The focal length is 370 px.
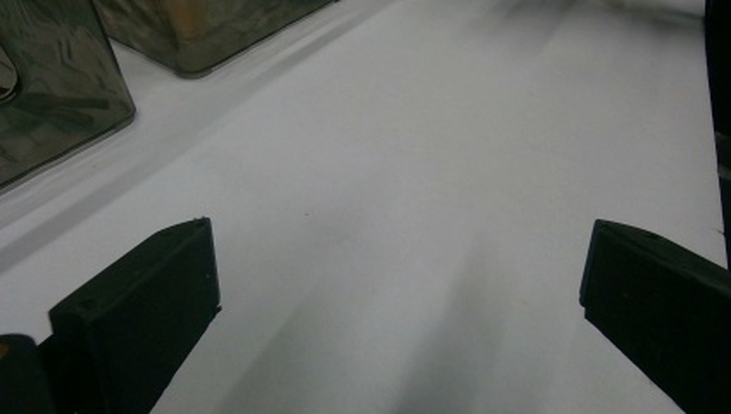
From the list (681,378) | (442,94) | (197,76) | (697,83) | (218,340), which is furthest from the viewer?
(697,83)

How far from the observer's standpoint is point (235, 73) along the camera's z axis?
201 millimetres

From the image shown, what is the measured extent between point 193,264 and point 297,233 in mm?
70

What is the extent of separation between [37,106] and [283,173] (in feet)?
0.30

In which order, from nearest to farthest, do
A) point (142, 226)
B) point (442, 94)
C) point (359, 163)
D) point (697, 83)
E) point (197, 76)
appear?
point (142, 226)
point (359, 163)
point (197, 76)
point (442, 94)
point (697, 83)

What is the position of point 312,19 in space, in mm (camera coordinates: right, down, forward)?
(-34, -124, 249)

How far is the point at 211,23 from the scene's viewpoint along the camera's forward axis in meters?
0.18

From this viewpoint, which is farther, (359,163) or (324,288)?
(359,163)

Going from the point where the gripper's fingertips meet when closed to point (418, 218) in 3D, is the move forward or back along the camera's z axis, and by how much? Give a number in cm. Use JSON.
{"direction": "forward", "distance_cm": 4.3}

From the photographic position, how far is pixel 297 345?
11.7 cm

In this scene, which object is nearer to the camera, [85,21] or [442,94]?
[85,21]

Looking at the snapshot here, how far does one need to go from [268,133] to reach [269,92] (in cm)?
3.3

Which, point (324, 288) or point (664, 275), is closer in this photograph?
point (664, 275)

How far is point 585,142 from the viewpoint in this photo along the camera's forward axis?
0.671ft

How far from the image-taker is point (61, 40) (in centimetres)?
13.0

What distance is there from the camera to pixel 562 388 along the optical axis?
0.393ft

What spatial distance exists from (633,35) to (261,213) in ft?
1.12

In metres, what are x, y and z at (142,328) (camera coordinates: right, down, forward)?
(-0.036, 0.020, 0.060)

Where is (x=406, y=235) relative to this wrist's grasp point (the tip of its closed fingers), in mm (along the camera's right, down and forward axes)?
(6, 5, 37)

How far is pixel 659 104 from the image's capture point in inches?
9.49

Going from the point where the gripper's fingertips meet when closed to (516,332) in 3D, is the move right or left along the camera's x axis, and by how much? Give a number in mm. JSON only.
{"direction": "right", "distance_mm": 43}

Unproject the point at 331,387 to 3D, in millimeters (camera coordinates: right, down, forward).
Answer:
(-9, 54, 111)

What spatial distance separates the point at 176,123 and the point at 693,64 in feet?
1.20

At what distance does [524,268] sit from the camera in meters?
0.15

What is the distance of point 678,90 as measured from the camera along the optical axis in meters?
0.26

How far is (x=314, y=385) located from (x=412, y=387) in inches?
1.18

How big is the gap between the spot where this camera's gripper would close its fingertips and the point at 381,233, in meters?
0.04
